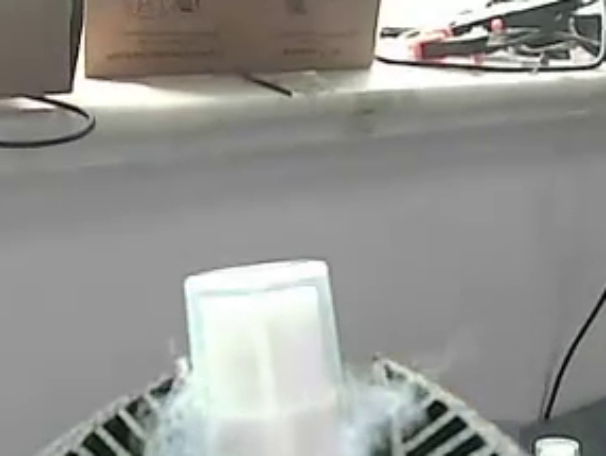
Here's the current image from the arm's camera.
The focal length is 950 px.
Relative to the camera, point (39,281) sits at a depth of 0.484 meters.
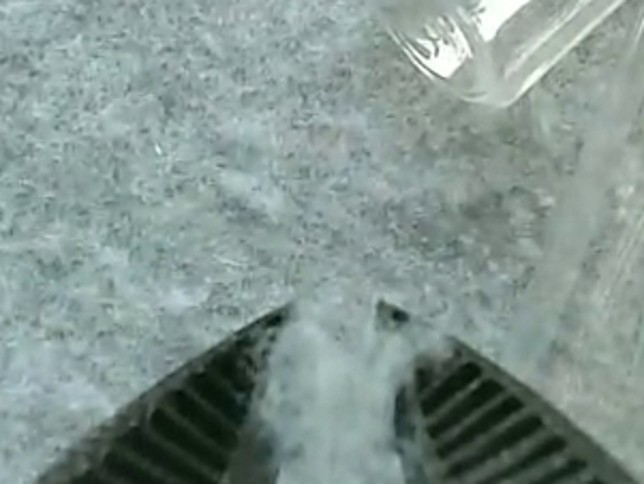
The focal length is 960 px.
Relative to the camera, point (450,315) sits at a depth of 0.177 meters.
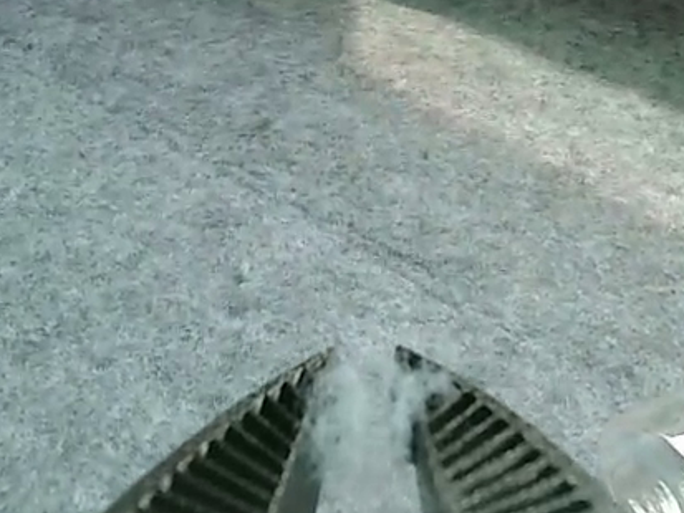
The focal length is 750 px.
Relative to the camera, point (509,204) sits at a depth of 0.271 meters.
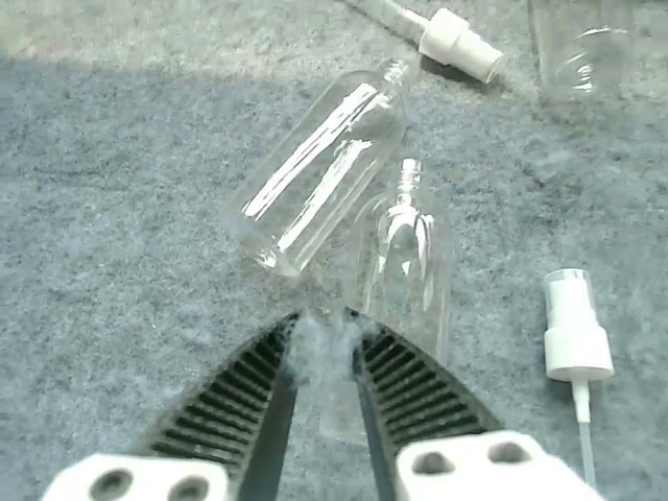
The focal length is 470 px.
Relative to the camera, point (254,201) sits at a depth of 0.180 meters.
